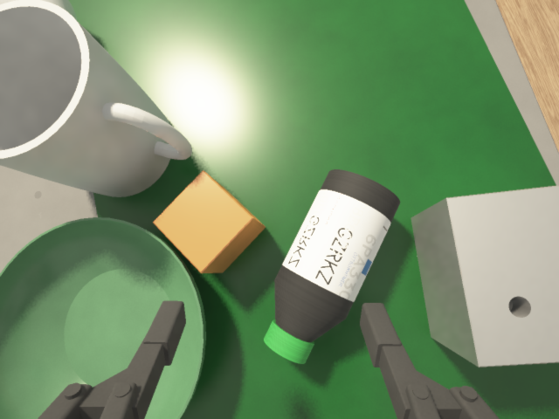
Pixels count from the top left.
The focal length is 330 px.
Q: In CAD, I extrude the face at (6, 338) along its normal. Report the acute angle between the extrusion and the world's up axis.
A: Around 53°
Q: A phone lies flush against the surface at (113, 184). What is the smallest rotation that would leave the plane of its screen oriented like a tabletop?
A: Around 88°
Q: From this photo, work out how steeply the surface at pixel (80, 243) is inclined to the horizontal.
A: Around 45°
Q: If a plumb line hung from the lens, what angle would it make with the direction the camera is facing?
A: Around 12°
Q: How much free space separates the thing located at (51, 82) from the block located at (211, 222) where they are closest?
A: Around 0.017 m
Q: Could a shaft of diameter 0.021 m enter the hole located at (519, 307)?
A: No
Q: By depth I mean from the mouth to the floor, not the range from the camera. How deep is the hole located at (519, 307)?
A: Around 0.015 m
